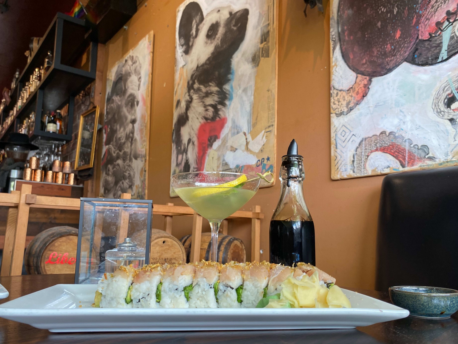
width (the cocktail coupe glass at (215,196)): 11.7 centimeters
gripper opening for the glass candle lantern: 11.3 centimeters
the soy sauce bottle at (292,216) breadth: 5.4 centimeters
